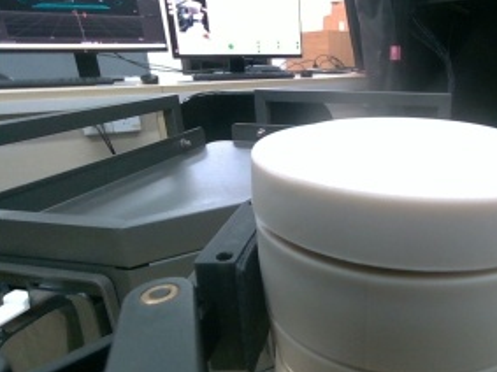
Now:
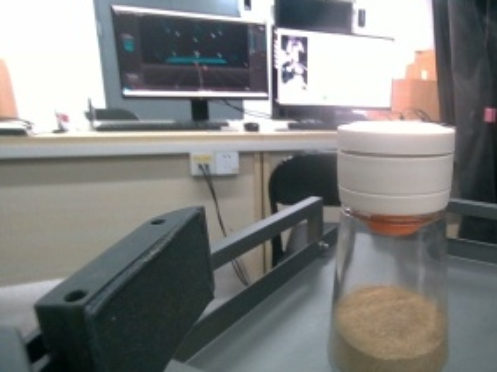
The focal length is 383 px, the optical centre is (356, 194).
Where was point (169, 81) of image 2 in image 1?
[41, 31]
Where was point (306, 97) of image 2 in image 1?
[210, 46]
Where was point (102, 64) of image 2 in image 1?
out of view
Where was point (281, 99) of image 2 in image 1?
[182, 49]
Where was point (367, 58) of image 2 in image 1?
[271, 1]
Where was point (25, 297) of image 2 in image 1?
out of view
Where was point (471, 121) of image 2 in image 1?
[378, 62]
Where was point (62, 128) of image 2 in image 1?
out of view
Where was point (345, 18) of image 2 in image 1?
out of view
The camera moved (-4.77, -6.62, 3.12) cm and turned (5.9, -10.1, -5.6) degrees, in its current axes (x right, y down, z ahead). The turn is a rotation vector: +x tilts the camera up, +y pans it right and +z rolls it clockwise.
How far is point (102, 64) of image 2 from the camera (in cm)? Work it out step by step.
In image 1: out of view, so can't triangulate
Depth by eye ≈ 296.3 cm
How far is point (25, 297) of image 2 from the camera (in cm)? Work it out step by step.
In image 1: out of view, so can't triangulate
Depth by eye ≈ 127.6 cm
